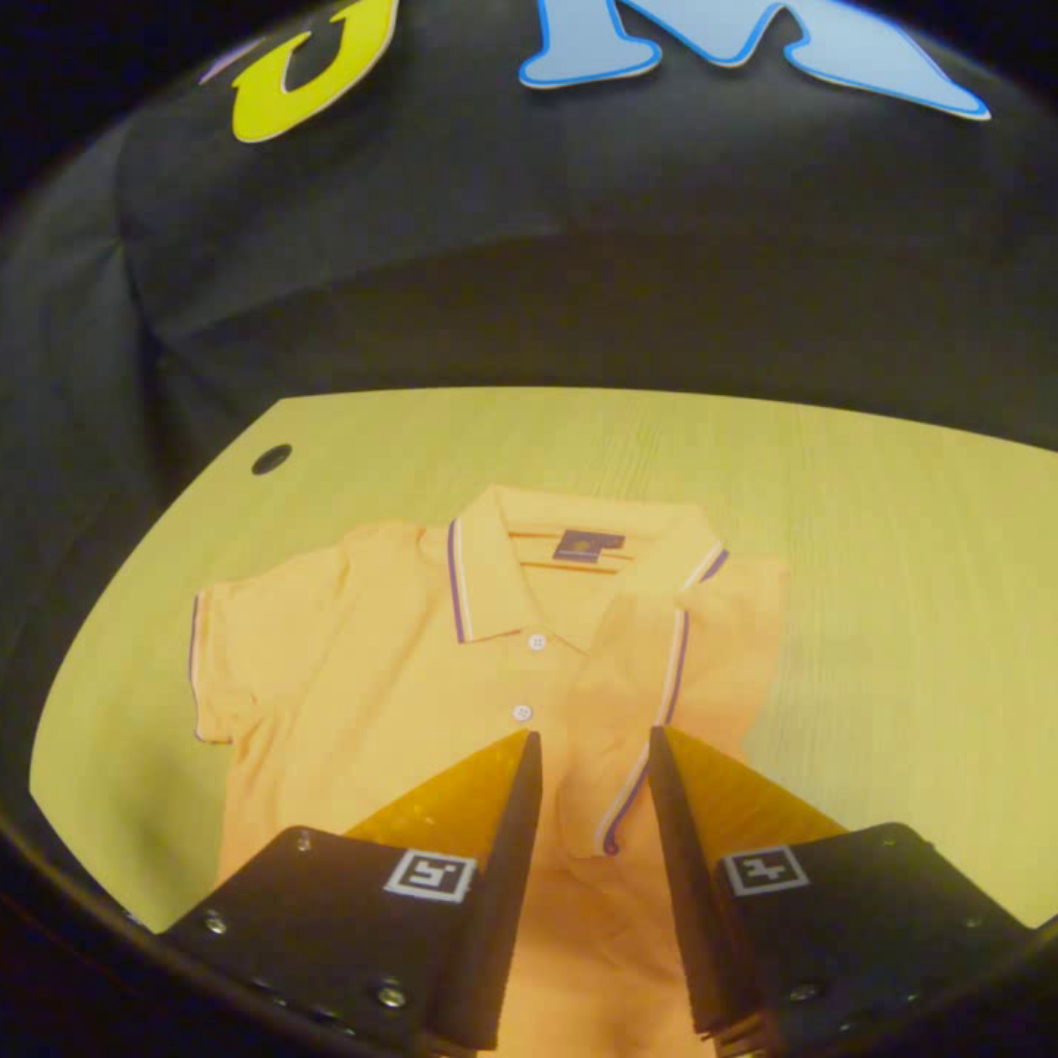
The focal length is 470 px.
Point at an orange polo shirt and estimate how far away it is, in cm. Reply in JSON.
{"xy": [562, 614], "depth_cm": 25.8}
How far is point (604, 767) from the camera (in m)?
0.185
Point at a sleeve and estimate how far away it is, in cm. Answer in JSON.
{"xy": [268, 619], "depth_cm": 27.7}
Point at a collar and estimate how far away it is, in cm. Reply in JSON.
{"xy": [672, 534], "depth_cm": 30.1}
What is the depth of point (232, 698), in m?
0.223
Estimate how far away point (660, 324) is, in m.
0.428
